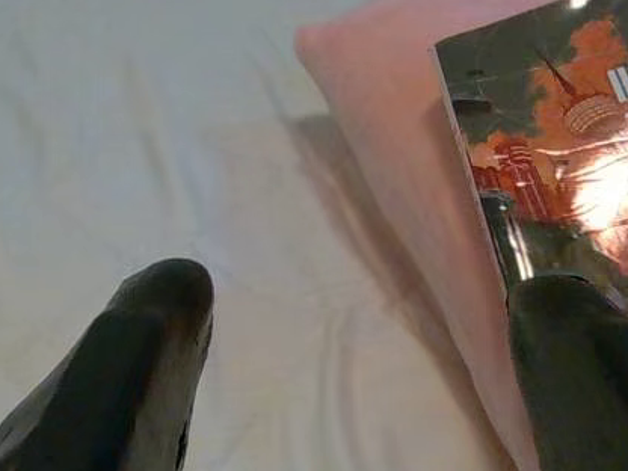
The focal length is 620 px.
> the depth at point 444,427? Measure in cm. Just the number.
27.3
> Which of the pillow at 394,73 and point 488,204 is the camera farther from?
pillow at 394,73
> Between the pillow at 394,73 and point 298,278, what's the distance? Measure in cm. Just the number.
12.1
> What's the depth to point 298,278? Measure in cm. Just the number.
34.2
> closer one? point 429,275 / point 83,135
point 429,275
> What distance separates point 228,177 from the camera? Measure in cm. Just the number.
41.0
> Compute the depth of point 144,17 in camera coordinates. Measure in cm. Just the number.
60.2
> I need the actual distance from point 444,427 to point 228,177, not the on-screen one. Measure in cm. Just the number.
21.7
